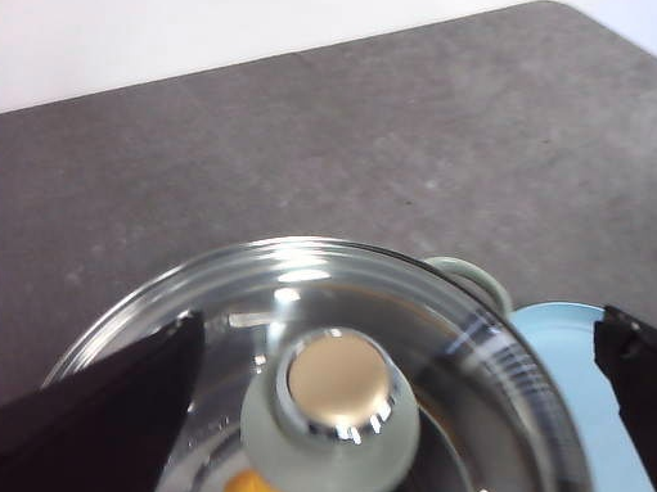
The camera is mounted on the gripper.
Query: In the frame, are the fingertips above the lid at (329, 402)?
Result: yes
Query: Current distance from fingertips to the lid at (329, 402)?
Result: 9.5 centimetres
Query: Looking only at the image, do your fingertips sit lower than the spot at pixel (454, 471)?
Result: no
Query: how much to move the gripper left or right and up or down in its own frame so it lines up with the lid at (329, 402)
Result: 2.7 centimetres left, 6.9 centimetres down
